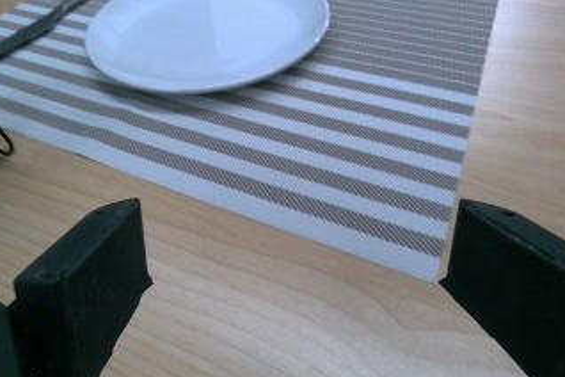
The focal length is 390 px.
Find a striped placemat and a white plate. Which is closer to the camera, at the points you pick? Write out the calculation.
Striped placemat: at (349, 153), depth ≈ 23.7 cm
White plate: at (208, 31), depth ≈ 33.0 cm
Compare the depths: 23.7 < 33.0
Closer: striped placemat
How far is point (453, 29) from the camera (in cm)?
31.3
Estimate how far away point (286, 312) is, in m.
0.180
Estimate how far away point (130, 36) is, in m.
0.331
